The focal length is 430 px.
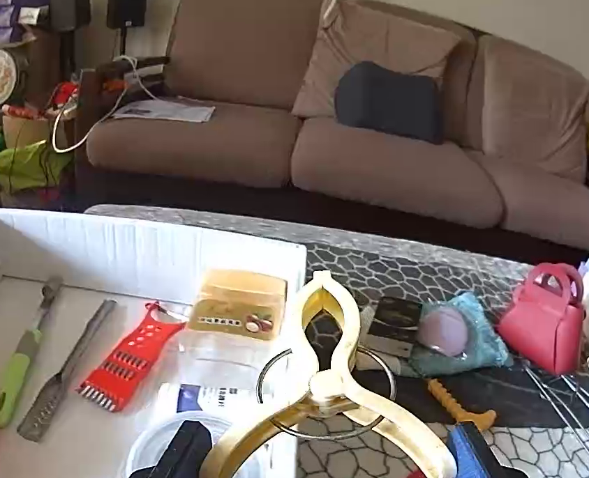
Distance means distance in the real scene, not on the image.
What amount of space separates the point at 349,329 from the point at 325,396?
3.0cm

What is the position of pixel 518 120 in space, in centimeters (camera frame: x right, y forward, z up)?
(87.3, 151.8, 51.2)

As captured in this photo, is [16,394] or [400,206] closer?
[16,394]

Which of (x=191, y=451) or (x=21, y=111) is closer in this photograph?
(x=191, y=451)

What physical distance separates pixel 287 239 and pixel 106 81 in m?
0.911

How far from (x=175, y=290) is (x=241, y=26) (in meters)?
1.381

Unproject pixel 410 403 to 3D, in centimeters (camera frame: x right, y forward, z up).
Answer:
(12.0, 40.8, -16.8)

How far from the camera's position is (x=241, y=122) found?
1.287 meters

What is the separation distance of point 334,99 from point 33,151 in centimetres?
103.8

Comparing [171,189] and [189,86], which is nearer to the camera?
[171,189]

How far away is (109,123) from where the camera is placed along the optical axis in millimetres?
1179

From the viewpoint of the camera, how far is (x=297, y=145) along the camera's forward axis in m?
1.229

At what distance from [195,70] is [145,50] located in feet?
1.232

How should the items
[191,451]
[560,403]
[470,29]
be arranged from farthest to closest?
[470,29] > [560,403] > [191,451]

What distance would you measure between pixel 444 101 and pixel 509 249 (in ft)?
2.273

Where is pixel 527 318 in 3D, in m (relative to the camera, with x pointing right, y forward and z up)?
(0.289, 0.474, -0.090)

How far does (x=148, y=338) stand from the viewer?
42.1cm

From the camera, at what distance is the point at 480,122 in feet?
5.211

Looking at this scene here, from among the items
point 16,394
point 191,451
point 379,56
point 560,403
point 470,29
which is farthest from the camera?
point 470,29

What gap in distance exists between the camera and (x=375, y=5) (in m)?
1.537

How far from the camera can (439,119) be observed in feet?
4.787

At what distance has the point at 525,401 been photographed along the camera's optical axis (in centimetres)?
42.6

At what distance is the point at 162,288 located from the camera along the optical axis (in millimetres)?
476
